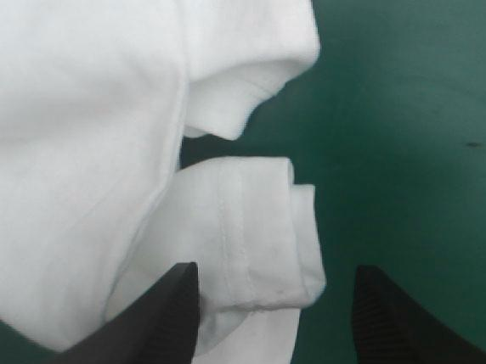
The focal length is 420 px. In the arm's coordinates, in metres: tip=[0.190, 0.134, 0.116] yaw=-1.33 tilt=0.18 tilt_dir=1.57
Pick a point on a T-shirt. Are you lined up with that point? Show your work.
T-shirt: at (255, 246)
Where the gripper would land: (280, 275)
Error right in the image ~ -0.008 m
Error up in the image ~ 0.008 m
Image right, in the arm's axes = (cos(yaw), sin(yaw)) = (cos(-1.33), sin(-1.33)) = (0.238, -0.971)
Image up, in the arm's axes = (-sin(yaw), cos(yaw)) = (0.971, 0.238)
Move = error right * image right + error up * image up = -0.008 * (0.238, -0.971) + 0.008 * (0.971, 0.238) = (0.006, 0.010) m
Goal = tip + move = (0.190, 0.134) + (0.006, 0.010) = (0.196, 0.144) m
Length of the move = sqrt(0.006**2 + 0.010**2) = 0.012 m
Lined up (within 0.02 m)? 0.012 < 0.02, so yes
